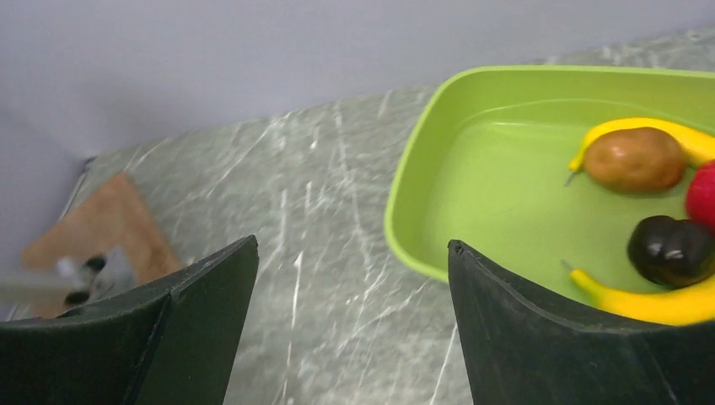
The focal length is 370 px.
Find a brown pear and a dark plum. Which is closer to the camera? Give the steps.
Brown pear: pixel (633, 159), depth: about 35.7 cm
Dark plum: pixel (672, 250), depth: about 30.7 cm
Comparison: 30.7 < 35.7
Answer: dark plum
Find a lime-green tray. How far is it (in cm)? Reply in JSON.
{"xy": [413, 202], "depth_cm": 42.0}
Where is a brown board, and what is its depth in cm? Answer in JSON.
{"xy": [97, 224], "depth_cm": 62.0}
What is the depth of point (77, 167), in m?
0.76
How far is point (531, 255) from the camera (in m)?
0.39
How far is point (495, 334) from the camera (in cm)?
9.3
